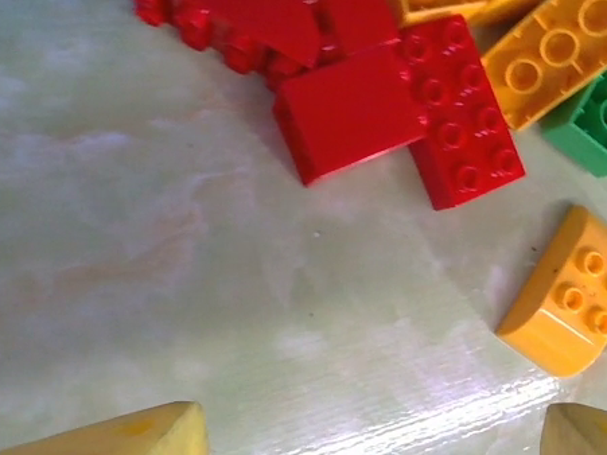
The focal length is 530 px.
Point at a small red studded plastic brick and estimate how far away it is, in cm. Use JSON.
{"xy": [347, 111], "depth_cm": 16.5}
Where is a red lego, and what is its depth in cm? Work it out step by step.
Pixel: (467, 158)
Edge pixels: (414, 26), (481, 194)
Size in the image = √((481 - 414)² + (194 - 26)²) = 181 px
Actual size ≈ 6.3 cm
Depth = focal length × actual size / size in the image = 530 × 6.3 / 181 = 18.4 cm
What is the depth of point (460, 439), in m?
0.20
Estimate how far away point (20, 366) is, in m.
0.17
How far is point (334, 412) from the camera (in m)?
0.19
